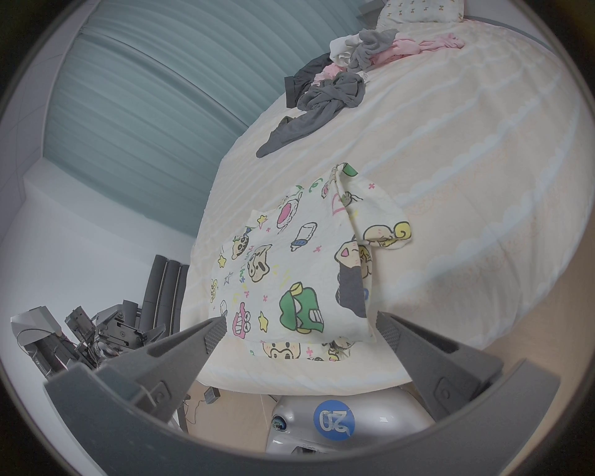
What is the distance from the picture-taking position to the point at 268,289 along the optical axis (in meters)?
0.154

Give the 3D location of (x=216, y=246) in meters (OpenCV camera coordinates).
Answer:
(-0.245, 0.025, 0.455)

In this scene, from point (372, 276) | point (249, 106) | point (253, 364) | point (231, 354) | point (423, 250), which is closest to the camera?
point (423, 250)

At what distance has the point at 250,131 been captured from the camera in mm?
890

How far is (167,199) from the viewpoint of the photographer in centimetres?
157.6

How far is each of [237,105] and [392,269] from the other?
162.6 centimetres

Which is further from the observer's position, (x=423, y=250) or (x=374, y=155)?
(x=374, y=155)

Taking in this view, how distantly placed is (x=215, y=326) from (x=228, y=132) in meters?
1.678

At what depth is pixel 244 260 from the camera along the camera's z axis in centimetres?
21.2

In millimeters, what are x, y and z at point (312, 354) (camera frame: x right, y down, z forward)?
(15, 109, 132)

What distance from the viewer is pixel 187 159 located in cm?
133.6

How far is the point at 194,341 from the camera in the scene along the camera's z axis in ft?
0.186

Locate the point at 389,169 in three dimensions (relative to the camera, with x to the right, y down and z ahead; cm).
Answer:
(11.3, -8.5, 17.2)

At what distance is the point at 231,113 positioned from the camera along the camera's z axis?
3.726 ft

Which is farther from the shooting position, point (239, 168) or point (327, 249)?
point (239, 168)

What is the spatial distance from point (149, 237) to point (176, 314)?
3.302 ft

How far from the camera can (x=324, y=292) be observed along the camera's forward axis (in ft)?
0.356

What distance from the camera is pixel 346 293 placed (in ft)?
0.322

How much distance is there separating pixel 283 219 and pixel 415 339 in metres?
0.180

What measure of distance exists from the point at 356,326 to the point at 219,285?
0.234 metres

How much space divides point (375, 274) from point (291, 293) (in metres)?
0.082

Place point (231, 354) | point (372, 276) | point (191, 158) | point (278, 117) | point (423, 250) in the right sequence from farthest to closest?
point (191, 158) > point (278, 117) > point (231, 354) > point (372, 276) > point (423, 250)

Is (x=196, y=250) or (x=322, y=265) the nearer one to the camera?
(x=322, y=265)
